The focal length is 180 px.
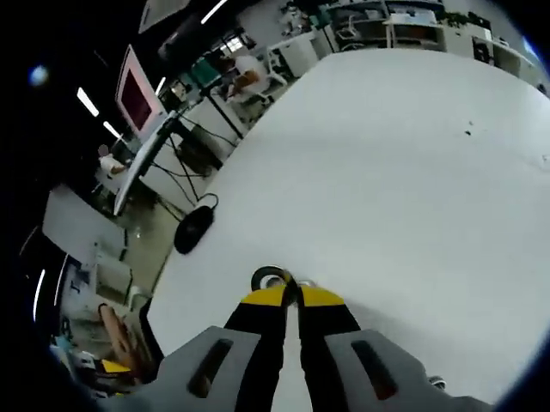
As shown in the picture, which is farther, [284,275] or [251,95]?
[251,95]

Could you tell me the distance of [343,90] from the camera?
36.7cm

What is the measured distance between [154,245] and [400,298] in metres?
2.882

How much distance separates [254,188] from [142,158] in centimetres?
26.4

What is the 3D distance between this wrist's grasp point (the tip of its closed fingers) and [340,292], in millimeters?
65

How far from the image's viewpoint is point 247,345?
1.89 inches

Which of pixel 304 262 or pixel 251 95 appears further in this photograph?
pixel 251 95

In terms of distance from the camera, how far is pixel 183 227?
30.7cm

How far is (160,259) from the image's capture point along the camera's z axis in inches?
71.59

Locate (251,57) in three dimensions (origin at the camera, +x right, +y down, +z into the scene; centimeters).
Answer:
(-41.2, -167.0, 153.1)

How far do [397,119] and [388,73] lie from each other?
0.796 feet

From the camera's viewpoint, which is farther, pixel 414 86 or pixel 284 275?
pixel 414 86

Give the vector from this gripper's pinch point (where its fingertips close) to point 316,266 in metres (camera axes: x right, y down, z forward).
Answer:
(0.021, 0.013, 0.064)

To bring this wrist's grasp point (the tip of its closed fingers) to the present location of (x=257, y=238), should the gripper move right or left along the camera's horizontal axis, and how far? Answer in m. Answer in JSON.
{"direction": "left", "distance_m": 0.054}

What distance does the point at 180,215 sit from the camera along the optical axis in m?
2.100

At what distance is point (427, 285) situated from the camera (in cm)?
12.2

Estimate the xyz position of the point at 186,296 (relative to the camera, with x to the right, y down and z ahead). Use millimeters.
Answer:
(-182, 165, 259)

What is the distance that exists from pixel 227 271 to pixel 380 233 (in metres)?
0.213

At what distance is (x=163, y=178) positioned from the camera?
1468mm

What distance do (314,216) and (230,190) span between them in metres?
0.194

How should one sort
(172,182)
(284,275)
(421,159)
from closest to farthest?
(284,275) < (421,159) < (172,182)

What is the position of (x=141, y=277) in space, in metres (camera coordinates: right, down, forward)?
(-2.189, 1.092, 1.893)

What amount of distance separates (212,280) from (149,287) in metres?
2.416

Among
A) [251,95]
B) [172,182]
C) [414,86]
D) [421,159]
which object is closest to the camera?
[421,159]

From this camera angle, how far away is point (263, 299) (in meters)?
0.086

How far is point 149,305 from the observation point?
1.711 ft

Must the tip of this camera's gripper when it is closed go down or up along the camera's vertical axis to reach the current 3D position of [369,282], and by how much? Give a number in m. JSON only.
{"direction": "down", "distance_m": 0.022}
